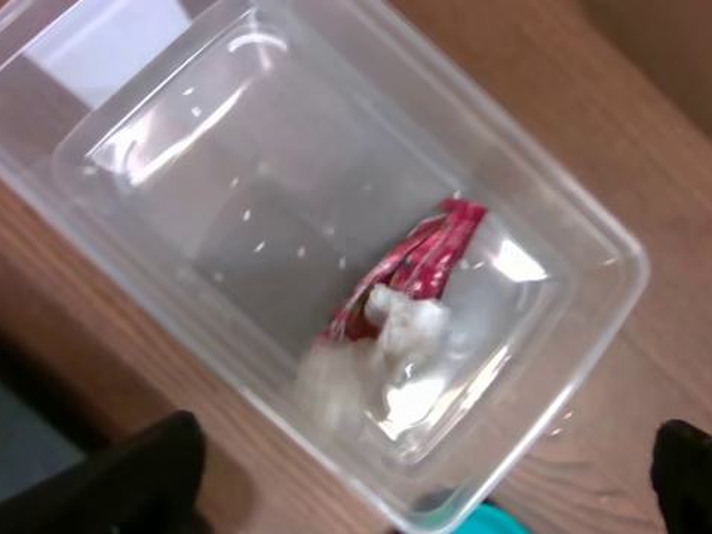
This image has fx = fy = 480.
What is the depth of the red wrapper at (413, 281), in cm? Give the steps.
Physical size ≈ 4.0 cm
Edge pixels: (387, 255), (431, 299)
Size in pixels = sqrt((431 - 387)^2 + (299 - 255)^2) = 62 px
Depth = focal length * physical size / size in pixels = 480 * 4.0 / 62 = 31.0 cm
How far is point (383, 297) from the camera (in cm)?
28.8
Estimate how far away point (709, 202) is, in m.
0.386
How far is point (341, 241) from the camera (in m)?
0.333
